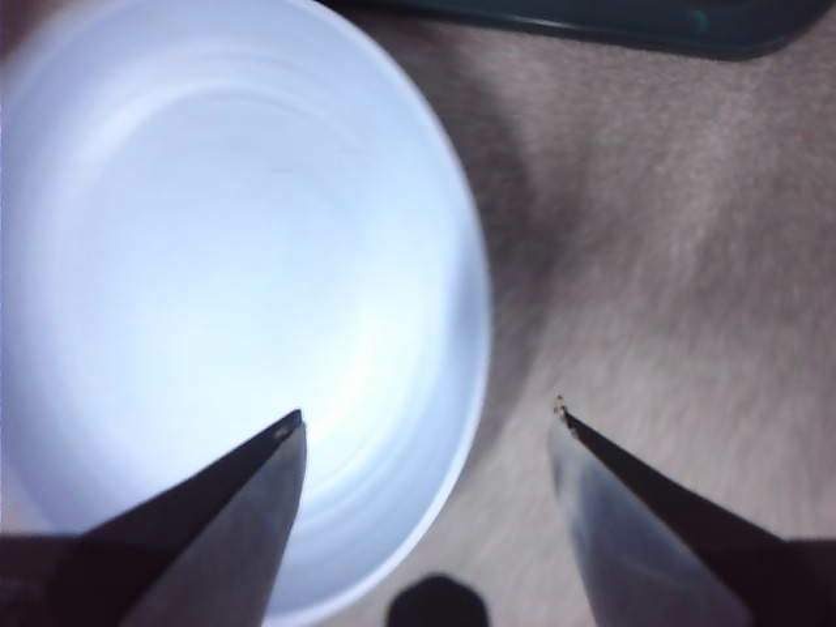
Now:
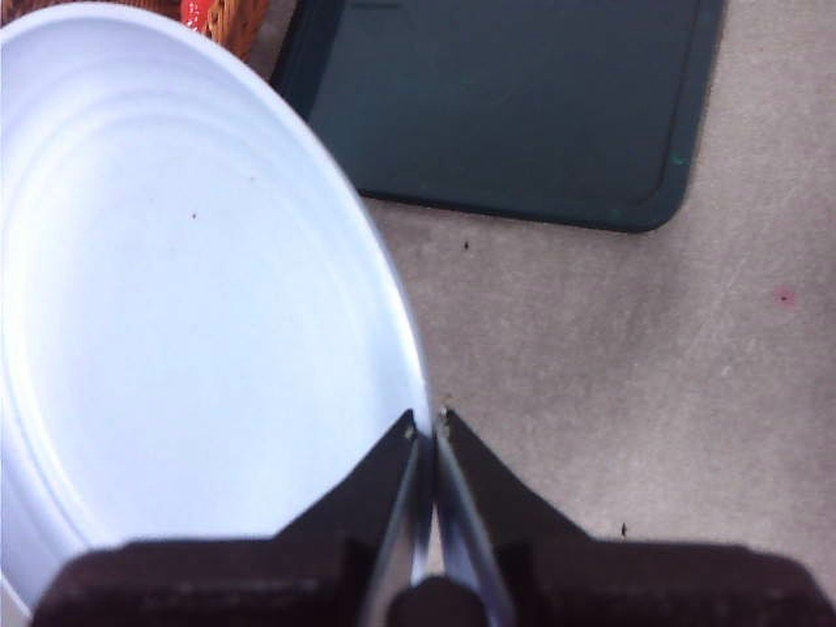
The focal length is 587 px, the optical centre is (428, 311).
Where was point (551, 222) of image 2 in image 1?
[566, 38]
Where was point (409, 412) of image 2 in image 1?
on the gripper
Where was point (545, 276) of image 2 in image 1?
[548, 153]
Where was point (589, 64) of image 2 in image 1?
out of view
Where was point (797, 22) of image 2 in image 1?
out of view
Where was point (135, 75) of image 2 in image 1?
out of view
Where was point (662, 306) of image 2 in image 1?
[772, 220]
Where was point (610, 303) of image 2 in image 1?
[669, 211]
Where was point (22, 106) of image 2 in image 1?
out of view
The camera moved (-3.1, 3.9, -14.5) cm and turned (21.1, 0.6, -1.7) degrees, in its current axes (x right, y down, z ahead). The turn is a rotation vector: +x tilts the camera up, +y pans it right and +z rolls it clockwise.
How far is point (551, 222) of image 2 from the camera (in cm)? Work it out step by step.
Match in image 1: (566, 38)
Lens distortion: small
With the camera's turn undone = (566, 38) rotated by (-21.1, -0.6, 1.7) degrees = (552, 275)
Disparity in y = 275 - 222 = 53 px
Pixels from centre = 275 - 311 = -36 px
Depth = (focal length * move down - pixels from centre * move ahead) / disparity = (587 * 3.9 - (-36) * (-14.5)) / 53 = (2289.3 - 522) / 53 = 1767.3 / 53 = 33.3 cm
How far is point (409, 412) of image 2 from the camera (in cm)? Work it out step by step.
Match in image 1: it moves with the camera, so can't triangulate
Estimated depth ~ 12.5 cm
